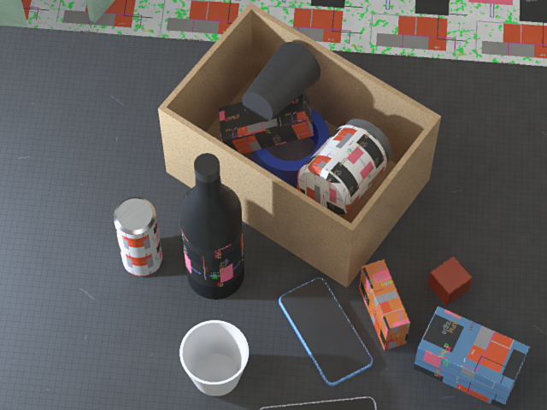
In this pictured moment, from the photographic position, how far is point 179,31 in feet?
10.415

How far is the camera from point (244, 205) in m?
2.037

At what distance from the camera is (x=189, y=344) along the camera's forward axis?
1.939 m

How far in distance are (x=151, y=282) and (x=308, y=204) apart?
0.874ft

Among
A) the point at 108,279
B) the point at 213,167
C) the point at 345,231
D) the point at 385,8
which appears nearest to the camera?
the point at 213,167

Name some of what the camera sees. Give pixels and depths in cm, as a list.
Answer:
- cube [449, 280]: 200.0 cm
- cup [214, 356]: 199.0 cm

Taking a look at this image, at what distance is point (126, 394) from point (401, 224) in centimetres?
43.5

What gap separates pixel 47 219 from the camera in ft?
6.841

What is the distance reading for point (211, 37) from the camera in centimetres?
316.8

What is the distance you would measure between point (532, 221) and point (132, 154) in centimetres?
55.3

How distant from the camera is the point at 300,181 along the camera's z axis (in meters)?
1.972

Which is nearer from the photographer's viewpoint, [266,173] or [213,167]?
[213,167]

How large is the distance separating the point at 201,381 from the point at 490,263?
1.416 ft

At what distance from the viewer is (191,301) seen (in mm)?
2030

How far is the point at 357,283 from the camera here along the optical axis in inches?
80.38

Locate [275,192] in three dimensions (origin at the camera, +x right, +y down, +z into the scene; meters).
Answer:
(0.003, -0.016, 1.942)

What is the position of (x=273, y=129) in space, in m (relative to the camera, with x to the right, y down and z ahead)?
(0.001, -0.100, 2.033)

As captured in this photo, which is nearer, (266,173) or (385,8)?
(266,173)
